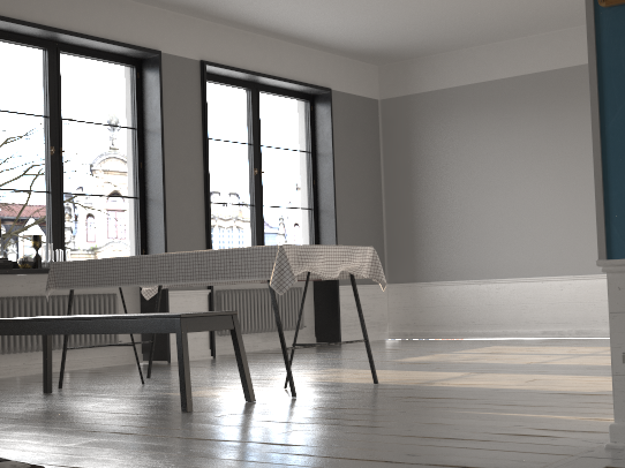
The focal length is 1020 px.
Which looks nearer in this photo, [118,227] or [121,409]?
[121,409]

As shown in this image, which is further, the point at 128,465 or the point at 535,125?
the point at 535,125

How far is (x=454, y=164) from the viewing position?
10.6 meters

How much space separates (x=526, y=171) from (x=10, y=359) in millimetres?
5149

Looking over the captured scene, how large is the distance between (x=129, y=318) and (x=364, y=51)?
608 cm

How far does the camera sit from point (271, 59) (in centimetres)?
987

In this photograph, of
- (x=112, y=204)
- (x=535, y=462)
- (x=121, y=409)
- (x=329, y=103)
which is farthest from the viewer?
(x=112, y=204)

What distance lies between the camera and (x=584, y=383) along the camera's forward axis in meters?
5.25

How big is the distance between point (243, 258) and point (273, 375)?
1571mm

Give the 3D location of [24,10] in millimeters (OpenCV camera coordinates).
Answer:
(-2127, -1655, 7764)

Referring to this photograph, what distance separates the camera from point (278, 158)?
187 feet

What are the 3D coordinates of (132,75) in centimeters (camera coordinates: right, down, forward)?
(-153, -135, 882)

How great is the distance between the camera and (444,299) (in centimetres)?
1061

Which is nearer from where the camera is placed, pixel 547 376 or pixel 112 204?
pixel 547 376

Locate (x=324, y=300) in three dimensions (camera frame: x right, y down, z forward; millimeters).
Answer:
(127, 680, 10469)

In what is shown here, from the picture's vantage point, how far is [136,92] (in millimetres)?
8796

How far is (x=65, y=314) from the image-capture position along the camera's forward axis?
807cm

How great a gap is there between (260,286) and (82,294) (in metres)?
2.13

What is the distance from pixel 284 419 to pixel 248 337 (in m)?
5.46

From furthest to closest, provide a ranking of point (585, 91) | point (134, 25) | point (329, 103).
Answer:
point (329, 103) > point (585, 91) > point (134, 25)

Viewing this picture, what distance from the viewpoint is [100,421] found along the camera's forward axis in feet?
15.1

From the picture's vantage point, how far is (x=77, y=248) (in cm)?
4619

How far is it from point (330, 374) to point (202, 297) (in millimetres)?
2576
